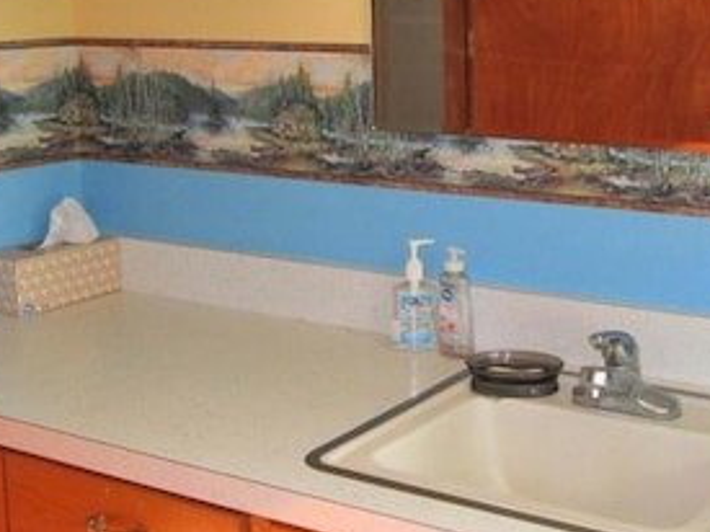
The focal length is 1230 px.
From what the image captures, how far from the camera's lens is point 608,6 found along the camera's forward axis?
5.87ft

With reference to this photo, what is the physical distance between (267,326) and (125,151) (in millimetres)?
513

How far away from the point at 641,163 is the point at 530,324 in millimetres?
311

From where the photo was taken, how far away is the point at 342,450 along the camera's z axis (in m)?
1.58

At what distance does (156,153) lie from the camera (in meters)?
2.37

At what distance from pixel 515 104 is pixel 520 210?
167 mm

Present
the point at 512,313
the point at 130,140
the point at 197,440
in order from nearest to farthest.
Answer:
the point at 197,440 → the point at 512,313 → the point at 130,140

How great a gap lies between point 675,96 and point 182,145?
979 millimetres

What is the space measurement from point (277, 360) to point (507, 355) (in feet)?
1.21

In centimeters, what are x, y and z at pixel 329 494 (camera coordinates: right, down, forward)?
(-3, 26, 147)

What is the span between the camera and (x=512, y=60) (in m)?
1.91

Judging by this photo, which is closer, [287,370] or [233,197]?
[287,370]

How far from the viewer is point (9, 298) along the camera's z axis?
2.26 meters

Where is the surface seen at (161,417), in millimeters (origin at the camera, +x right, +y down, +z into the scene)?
(-258, 202, 1737)

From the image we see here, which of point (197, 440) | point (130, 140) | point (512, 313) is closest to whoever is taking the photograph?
point (197, 440)

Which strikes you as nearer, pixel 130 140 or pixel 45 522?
pixel 45 522

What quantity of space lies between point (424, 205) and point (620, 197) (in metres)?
0.35

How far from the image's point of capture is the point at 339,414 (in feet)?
5.62

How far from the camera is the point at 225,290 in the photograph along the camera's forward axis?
227 cm

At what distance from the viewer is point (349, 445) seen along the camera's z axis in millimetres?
1601

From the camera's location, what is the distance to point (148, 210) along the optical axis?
94.7 inches

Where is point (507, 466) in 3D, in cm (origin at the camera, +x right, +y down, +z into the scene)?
(22, 28, 175)

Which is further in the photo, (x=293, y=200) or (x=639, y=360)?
(x=293, y=200)
